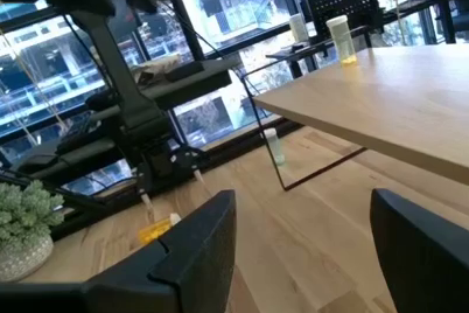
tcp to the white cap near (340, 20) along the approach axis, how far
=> About 40.8 cm.
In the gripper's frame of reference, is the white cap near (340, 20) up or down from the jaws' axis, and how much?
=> Roughly 2.8 cm up.
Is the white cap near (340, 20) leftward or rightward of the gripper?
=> Right, as far as I can tell.
